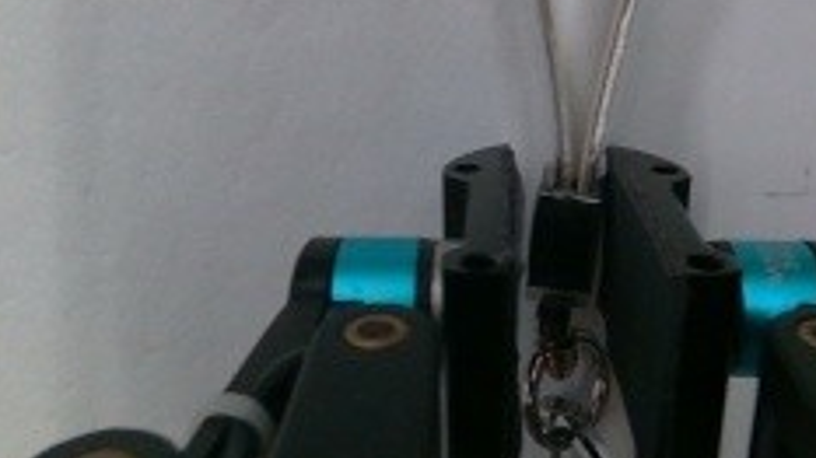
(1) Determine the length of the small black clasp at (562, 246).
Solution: 1.1 centimeters.
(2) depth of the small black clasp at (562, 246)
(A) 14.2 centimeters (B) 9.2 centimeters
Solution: (B)
